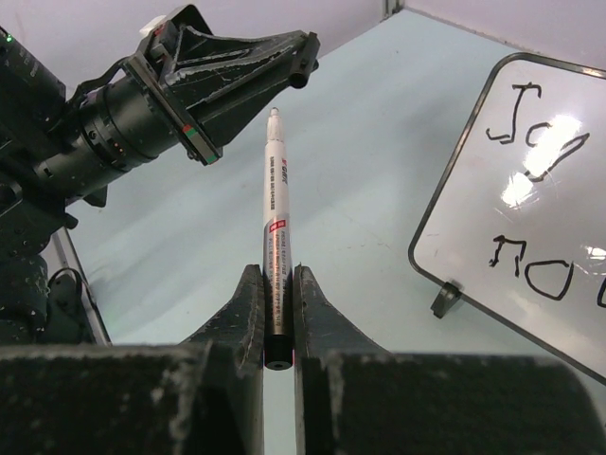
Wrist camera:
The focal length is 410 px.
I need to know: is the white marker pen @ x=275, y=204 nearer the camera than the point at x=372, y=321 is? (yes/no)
yes
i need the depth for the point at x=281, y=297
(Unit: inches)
approx. 4.2 inches
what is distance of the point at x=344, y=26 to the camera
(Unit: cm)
approx. 77.6 centimeters
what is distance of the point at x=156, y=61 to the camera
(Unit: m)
approx. 0.257 meters
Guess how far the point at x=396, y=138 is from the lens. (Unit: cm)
approx. 56.4 centimeters
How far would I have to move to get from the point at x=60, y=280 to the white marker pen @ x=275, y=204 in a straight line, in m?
approx. 0.461 meters
